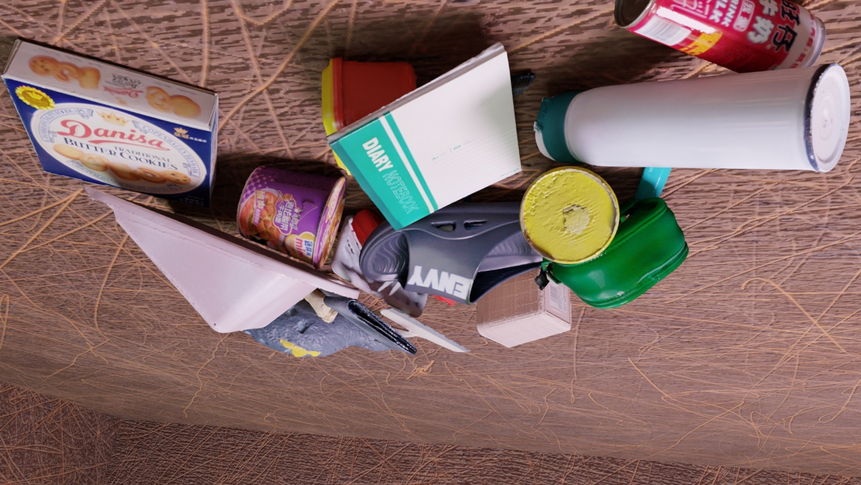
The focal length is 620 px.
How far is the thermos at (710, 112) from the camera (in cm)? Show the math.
Edge pixels: (536, 118), (849, 118)
Actual size across the line of sight ≈ 23.8 cm
Size in the image = 849 - 536 = 313 px
Depth = focal length × actual size / size in the image = 620 × 23.8 / 313 = 47.1 cm
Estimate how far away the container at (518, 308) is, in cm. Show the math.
Edge pixels: (476, 308), (571, 308)
Actual size across the line of sight ≈ 13.9 cm
Size in the image = 571 - 476 = 95 px
Depth = focal length × actual size / size in the image = 620 × 13.9 / 95 = 90.7 cm
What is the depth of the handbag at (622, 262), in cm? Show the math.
Edge pixels: (550, 280), (663, 200)
Actual size across the line of sight ≈ 14.7 cm
Size in the image = √((663 - 550)² + (280 - 200)²) = 138 px
Depth = focal length × actual size / size in the image = 620 × 14.7 / 138 = 66.0 cm
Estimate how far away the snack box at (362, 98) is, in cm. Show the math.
Edge pixels: (322, 117), (413, 68)
Actual size across the line of sight ≈ 9.1 cm
Size in the image = √((413 - 322)² + (117 - 68)²) = 103 px
Depth = focal length × actual size / size in the image = 620 × 9.1 / 103 = 54.8 cm
